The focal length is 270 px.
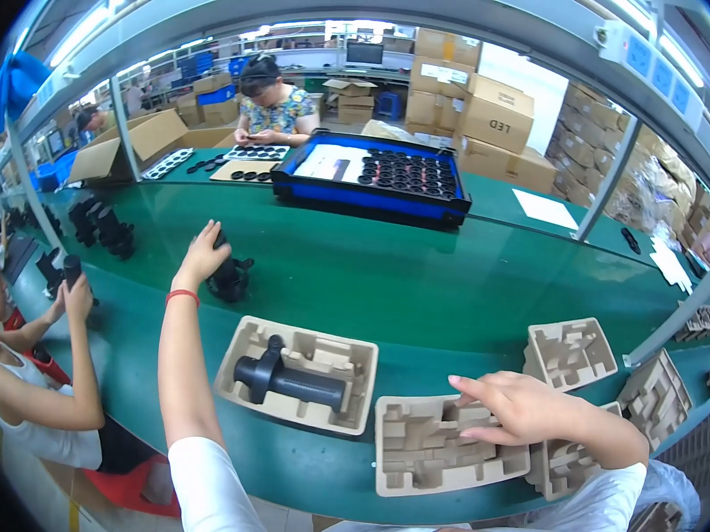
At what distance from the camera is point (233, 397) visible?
326 mm

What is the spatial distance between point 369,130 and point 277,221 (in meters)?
1.144

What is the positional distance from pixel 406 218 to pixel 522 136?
94.1 centimetres

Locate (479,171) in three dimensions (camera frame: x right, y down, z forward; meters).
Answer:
(0.642, -0.491, 1.257)

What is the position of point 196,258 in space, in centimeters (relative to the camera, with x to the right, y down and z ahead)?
(-25.1, -1.1, 38.2)

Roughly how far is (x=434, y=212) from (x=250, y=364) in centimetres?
62.5

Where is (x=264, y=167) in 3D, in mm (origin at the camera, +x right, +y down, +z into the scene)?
(-346, -370, 950)

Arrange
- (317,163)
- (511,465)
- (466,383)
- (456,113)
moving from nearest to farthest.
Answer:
(466,383) → (511,465) → (317,163) → (456,113)

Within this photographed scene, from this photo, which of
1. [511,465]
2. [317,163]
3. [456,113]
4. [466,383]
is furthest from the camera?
[456,113]

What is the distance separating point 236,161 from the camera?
3.256 feet

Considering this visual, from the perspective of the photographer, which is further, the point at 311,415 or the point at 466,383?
the point at 311,415

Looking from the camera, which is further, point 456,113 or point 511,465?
point 456,113

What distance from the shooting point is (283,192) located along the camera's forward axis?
2.584 ft

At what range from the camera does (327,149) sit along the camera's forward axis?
1065 mm

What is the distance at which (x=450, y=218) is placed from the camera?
0.775m

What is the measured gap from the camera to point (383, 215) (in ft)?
2.552

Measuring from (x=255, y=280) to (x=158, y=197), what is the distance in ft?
2.844

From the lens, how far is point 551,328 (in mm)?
421

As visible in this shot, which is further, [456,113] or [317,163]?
[456,113]

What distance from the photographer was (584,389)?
326 millimetres

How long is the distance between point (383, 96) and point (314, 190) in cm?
365.9

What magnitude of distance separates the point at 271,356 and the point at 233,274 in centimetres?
24.7

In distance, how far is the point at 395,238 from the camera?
76.6 cm
